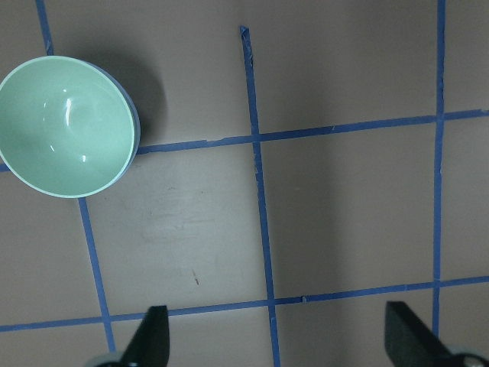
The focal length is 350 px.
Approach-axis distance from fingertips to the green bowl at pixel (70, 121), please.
Around 292 millimeters to go.

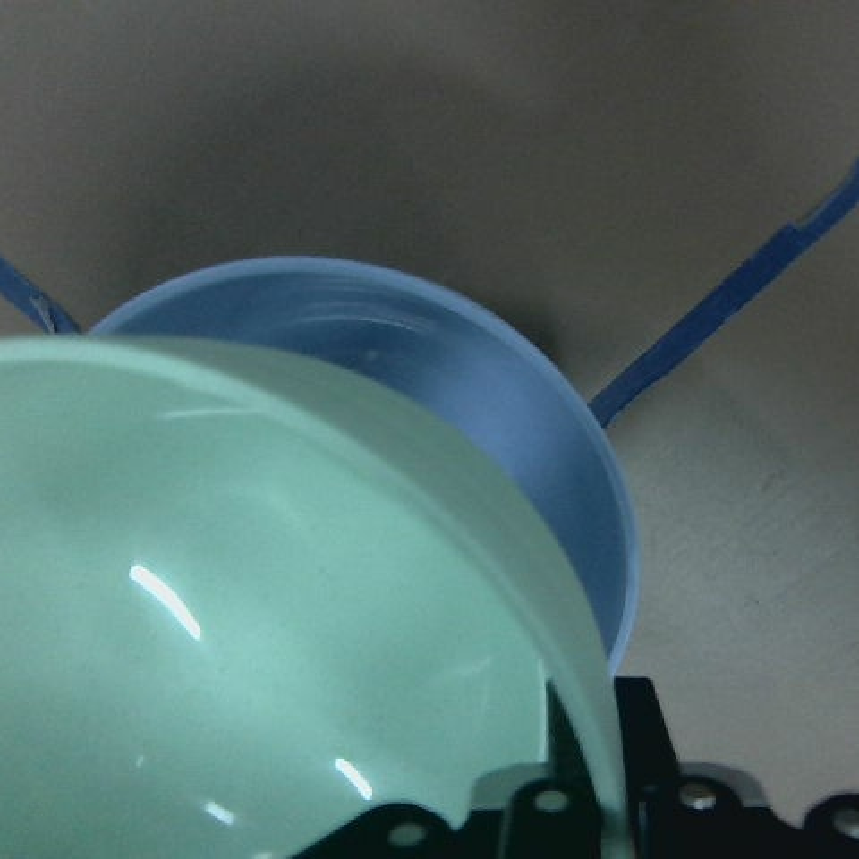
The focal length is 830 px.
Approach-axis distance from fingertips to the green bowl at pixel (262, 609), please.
Around 34 millimeters to go.

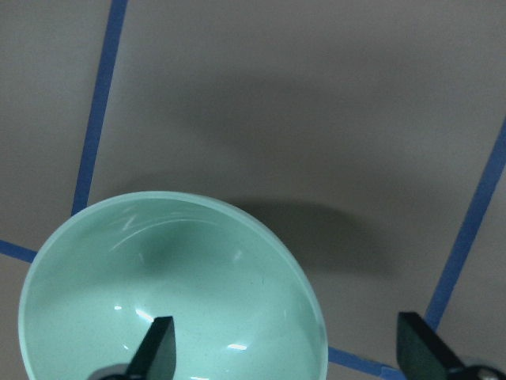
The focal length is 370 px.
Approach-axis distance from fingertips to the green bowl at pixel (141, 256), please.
Around 64 millimeters to go.

